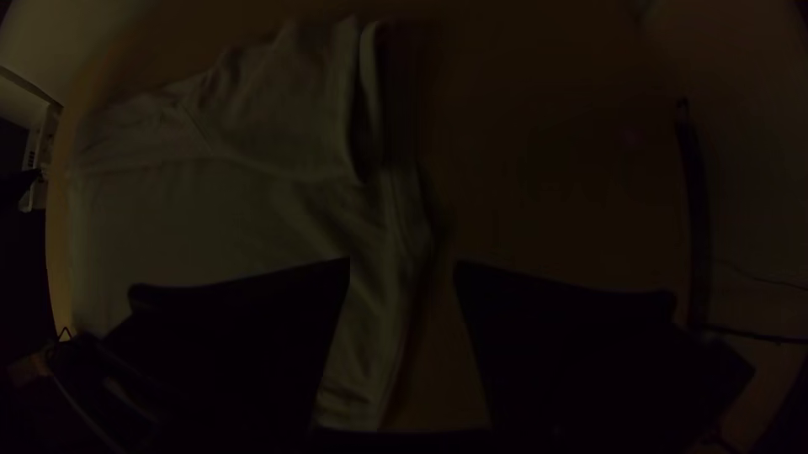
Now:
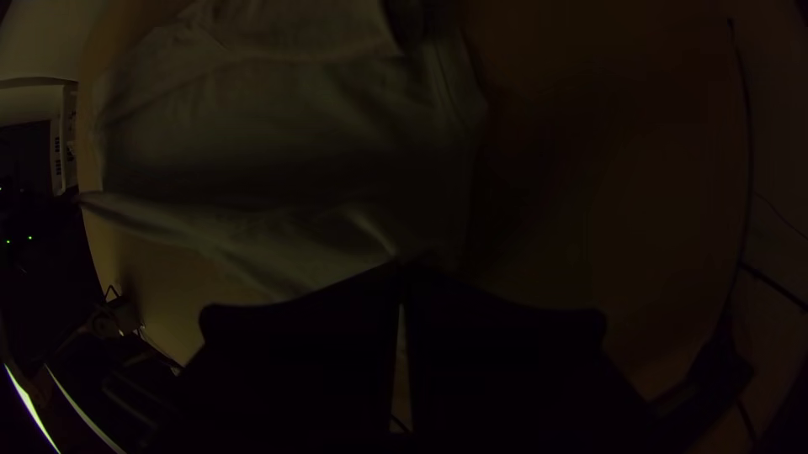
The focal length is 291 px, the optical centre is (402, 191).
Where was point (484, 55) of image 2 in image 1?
[436, 188]
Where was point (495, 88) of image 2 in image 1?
[443, 218]
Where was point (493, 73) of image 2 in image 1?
[442, 205]
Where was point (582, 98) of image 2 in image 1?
[521, 224]
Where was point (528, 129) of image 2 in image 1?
[470, 254]
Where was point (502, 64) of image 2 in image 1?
[450, 196]
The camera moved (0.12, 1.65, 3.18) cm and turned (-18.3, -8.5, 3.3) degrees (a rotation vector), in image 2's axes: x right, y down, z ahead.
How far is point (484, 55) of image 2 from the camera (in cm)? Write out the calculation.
Match in image 1: (436, 188)
Lens distortion: too large to triangulate
Estimated depth: about 16.9 cm
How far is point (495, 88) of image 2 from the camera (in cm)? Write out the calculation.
Match in image 1: (443, 218)
Lens distortion: too large to triangulate
Estimated depth: about 17.2 cm
